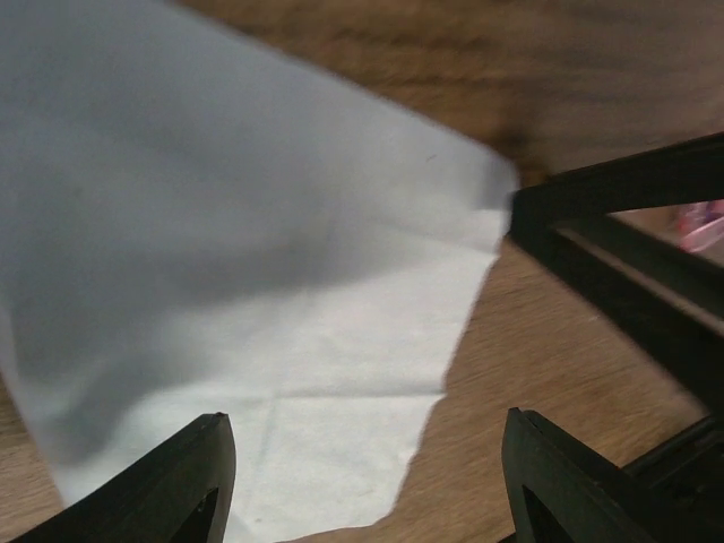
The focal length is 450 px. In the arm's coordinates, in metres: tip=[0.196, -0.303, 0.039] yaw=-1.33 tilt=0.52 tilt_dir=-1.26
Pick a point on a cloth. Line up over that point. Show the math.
Cloth: at (240, 236)
Going straight down, the gripper lands at: (303, 355)
Error right in the picture: about -0.013 m
Error up in the picture: about 0.037 m
Picture right, in the arm's axes = (cos(yaw), sin(yaw)) = (cos(-1.33), sin(-1.33)) = (0.238, -0.971)
Picture up, in the arm's axes = (-sin(yaw), cos(yaw)) = (0.971, 0.238)
Move = error right * picture right + error up * picture up = -0.013 * (0.238, -0.971) + 0.037 * (0.971, 0.238) = (0.033, 0.021) m
Goal = tip + move = (0.196, -0.303) + (0.033, 0.021) = (0.229, -0.282) m
Length of the move = sqrt(0.033^2 + 0.021^2) = 0.039 m
Already lined up (within 0.02 m)? 0.039 >= 0.02, so no
